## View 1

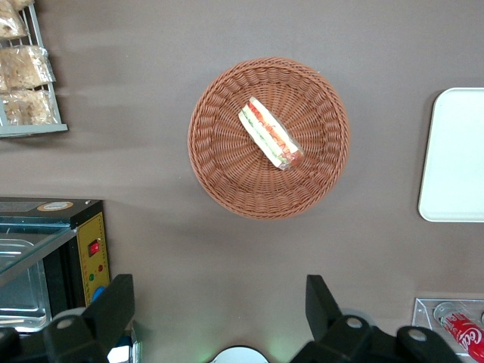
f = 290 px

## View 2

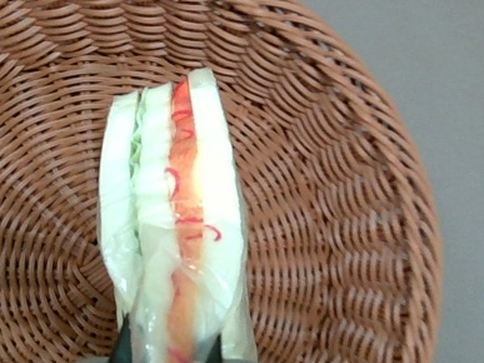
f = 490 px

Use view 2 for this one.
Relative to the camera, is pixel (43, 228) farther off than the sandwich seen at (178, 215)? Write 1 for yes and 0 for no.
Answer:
1
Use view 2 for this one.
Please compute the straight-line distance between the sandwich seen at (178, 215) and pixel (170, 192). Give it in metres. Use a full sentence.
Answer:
A straight line from the sandwich seen at (178, 215) to pixel (170, 192) would be 0.008m long.
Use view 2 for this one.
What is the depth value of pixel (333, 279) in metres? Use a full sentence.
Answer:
From the lens, pixel (333, 279) is about 0.260m away.
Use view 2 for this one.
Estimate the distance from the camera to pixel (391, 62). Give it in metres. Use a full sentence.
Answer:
Judging by eye, pixel (391, 62) is 0.283m from the camera.
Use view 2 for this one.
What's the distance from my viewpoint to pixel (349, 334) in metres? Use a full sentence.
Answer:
The camera sees pixel (349, 334) at a depth of 0.247m.
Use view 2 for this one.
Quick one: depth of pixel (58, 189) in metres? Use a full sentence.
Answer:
Along the camera's viewing axis, pixel (58, 189) is 0.240m out.
